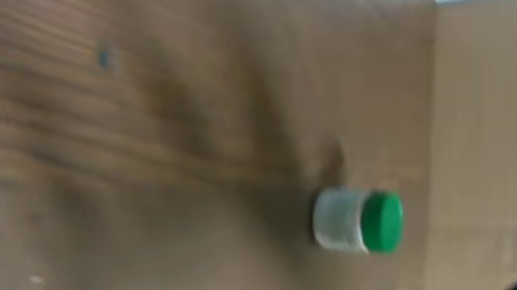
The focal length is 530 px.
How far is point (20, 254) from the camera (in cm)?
29.1
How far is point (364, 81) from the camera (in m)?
0.700
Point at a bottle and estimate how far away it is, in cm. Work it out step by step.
Position in the image: (357, 220)
Opposite edges: (311, 217), (402, 223)
Size in pixels = √((402 - 311)² + (223 - 217)²) = 91 px
Physical size ≈ 10.1 cm
Depth = focal length · physical size / size in pixels = 530 · 10.1 / 91 = 58.8 cm
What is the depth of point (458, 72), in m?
0.986
